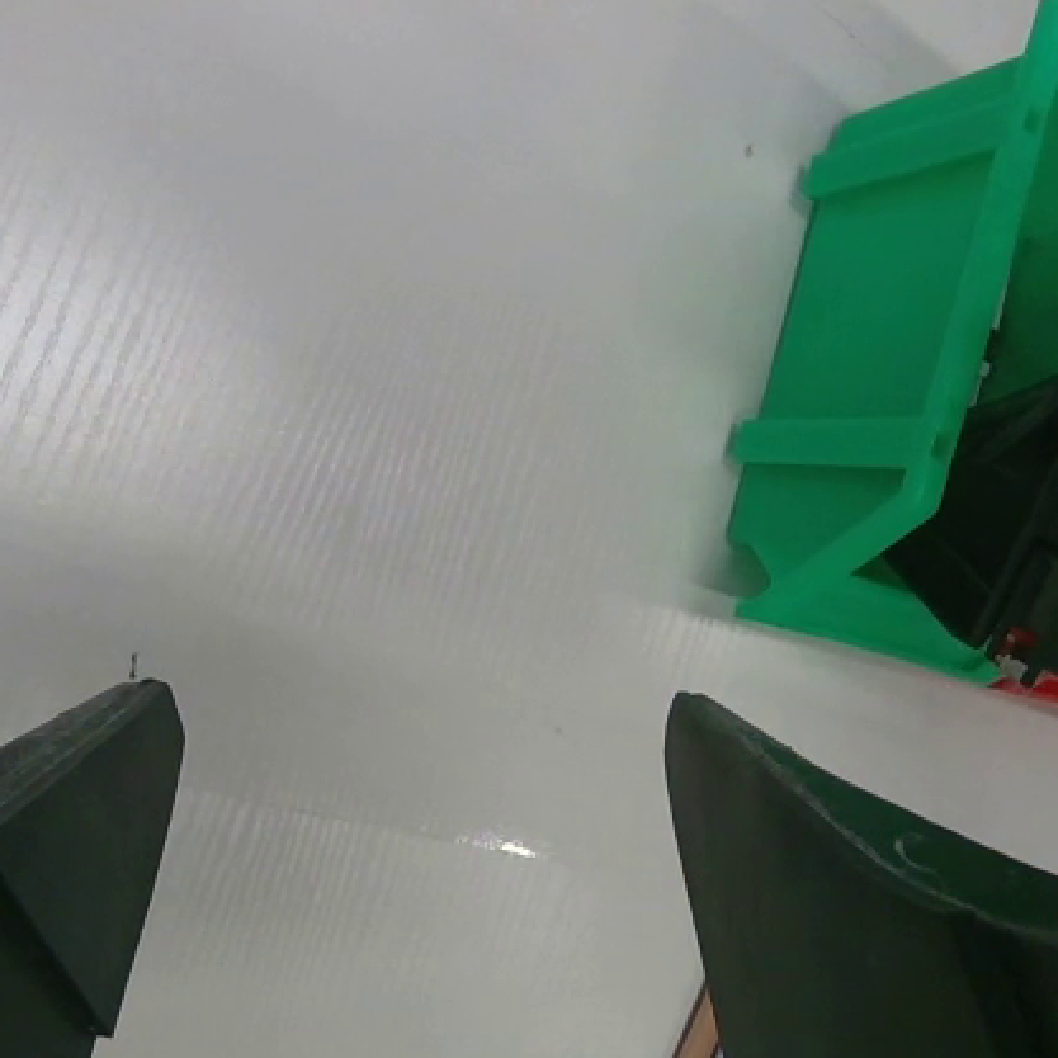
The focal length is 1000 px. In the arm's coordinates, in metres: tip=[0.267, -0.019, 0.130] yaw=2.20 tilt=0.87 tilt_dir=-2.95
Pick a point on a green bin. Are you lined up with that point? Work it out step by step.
Green bin: at (1056, 204)
Where the gripper would land if lowered vertically: (225, 604)
Offset right in the image ≈ 0.271 m
Offset up in the image ≈ 0.126 m
Image right, in the arm's axes = (cos(yaw), sin(yaw)) = (cos(2.20), sin(2.20)) = (-0.589, 0.808)
Image up, in the arm's axes = (-sin(yaw), cos(yaw)) = (-0.808, -0.589)
Move = offset right × image right + offset up × image up = 0.271 × (-0.589, 0.808) + 0.126 × (-0.808, -0.589) = (-0.261, 0.145) m
Target = tip + move = (0.267, -0.019) + (-0.261, 0.145) = (0.006, 0.126) m
Distance to move = √((-0.261)² + 0.145²) = 0.299 m
Lined up (within 0.02 m)? 0.299 ≥ 0.02, so no
